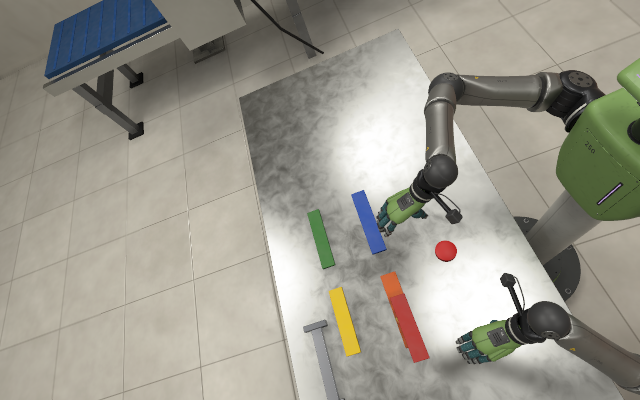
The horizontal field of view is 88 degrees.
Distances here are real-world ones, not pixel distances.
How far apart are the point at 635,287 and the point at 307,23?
3237mm

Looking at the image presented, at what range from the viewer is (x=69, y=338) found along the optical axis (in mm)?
2560

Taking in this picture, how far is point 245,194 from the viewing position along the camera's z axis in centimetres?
265.9

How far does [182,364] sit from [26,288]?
179.2 centimetres

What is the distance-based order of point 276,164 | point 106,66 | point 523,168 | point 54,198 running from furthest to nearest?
point 54,198 > point 106,66 > point 523,168 > point 276,164

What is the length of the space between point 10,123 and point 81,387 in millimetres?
3523

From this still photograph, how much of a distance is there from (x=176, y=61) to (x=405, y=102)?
3.060m

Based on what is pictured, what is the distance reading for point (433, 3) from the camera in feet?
9.664

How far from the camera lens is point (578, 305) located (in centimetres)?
176.5

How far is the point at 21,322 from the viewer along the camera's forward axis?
2754 mm

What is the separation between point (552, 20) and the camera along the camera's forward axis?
2.534m

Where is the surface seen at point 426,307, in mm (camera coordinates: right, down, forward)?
(379, 383, 1184)

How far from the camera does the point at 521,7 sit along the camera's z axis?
2.664 meters

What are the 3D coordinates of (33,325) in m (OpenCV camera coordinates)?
(-2.333, 1.022, 2.707)

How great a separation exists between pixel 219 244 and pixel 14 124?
11.578ft

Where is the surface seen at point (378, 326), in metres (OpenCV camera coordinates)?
(0.211, 0.457, 1.202)

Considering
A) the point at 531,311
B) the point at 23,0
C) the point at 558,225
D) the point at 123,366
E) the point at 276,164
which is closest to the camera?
the point at 531,311

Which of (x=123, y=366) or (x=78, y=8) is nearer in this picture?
(x=123, y=366)

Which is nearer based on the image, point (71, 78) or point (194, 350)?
point (194, 350)

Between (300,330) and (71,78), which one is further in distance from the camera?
(71,78)

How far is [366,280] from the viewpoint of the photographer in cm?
128.0

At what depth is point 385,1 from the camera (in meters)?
3.125

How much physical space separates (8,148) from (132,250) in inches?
100.66
